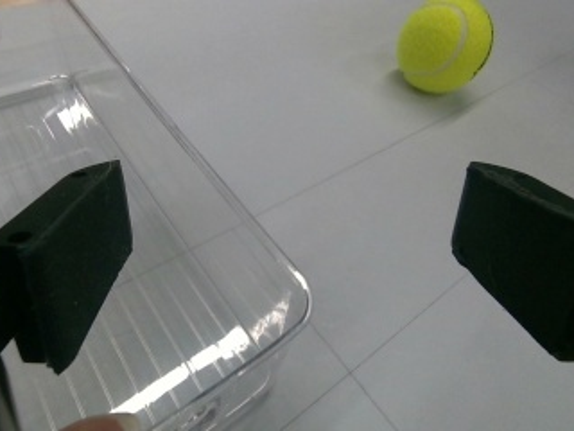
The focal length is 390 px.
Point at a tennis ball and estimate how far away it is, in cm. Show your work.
Pixel: (447, 31)
Opposite edges: (399, 46), (490, 46)
Apparent span = 490 - 399 = 91 px
Physical span ≈ 6.0 cm
Depth = focal length · physical span / apparent span = 390 · 6.0 / 91 = 25.7 cm
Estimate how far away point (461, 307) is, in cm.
18.9
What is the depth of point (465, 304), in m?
0.190
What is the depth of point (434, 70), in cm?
27.4
